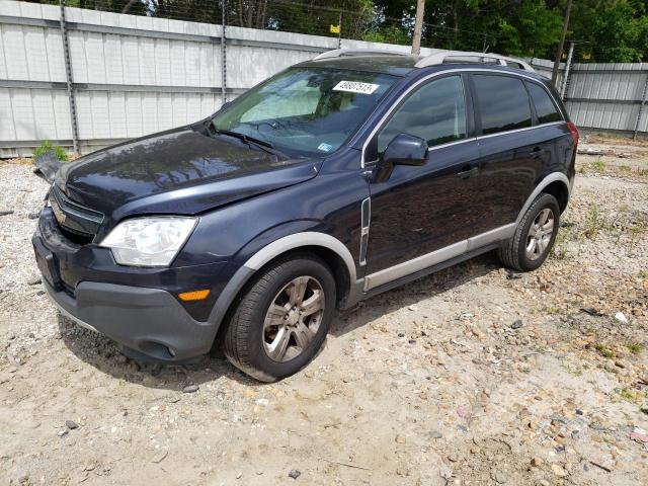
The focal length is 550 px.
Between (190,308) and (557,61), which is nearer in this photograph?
(190,308)

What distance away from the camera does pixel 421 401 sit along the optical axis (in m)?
3.22

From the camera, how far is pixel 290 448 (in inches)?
110

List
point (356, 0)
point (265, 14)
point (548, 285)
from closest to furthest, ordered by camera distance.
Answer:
point (548, 285), point (265, 14), point (356, 0)

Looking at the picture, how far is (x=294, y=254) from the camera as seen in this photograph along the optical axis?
3.09 m

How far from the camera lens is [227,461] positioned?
269cm

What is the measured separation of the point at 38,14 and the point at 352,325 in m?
7.46

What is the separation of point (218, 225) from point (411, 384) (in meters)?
1.57

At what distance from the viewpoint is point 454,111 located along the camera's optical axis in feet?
13.3

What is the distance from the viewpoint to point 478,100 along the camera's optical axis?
4250 mm

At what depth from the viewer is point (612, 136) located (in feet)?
61.8

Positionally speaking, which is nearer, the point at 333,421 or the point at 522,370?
the point at 333,421

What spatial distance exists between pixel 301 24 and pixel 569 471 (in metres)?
13.0

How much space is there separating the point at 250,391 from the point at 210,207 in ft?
3.76

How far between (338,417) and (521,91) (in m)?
3.30

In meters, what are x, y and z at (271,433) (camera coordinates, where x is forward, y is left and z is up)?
(2.89, 0.28, -1.01)

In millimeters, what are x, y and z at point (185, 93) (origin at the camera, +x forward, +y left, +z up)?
(10195, 2580, 2788)

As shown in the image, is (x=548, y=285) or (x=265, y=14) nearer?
(x=548, y=285)

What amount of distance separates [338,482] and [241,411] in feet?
2.34

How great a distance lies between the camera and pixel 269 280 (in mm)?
2951

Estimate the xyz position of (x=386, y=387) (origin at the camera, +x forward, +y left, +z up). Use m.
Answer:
(3.33, -0.38, -0.88)

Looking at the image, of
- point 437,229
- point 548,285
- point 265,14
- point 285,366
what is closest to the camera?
point 285,366

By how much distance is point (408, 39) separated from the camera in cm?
1817
